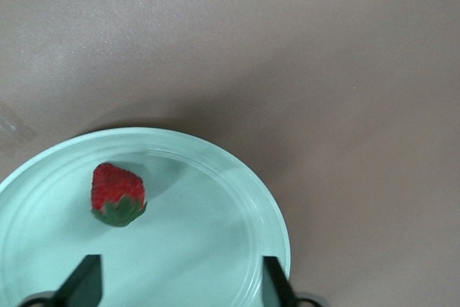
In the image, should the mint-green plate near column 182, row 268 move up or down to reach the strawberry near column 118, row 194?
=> Up.
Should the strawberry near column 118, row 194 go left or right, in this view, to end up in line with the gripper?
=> Right.
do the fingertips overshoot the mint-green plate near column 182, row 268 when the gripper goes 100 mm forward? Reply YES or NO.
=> YES.
